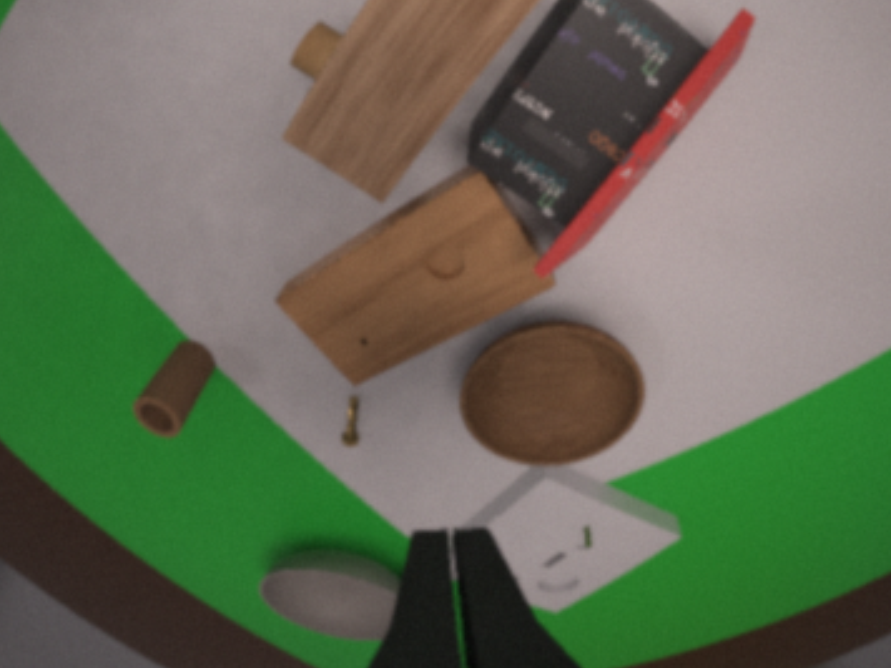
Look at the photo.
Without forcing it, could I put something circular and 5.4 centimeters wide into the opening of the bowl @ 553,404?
Yes.
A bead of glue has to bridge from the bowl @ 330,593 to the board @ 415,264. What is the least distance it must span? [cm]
17.3
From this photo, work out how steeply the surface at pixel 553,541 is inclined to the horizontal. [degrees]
1
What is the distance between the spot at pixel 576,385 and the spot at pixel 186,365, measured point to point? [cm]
21.8
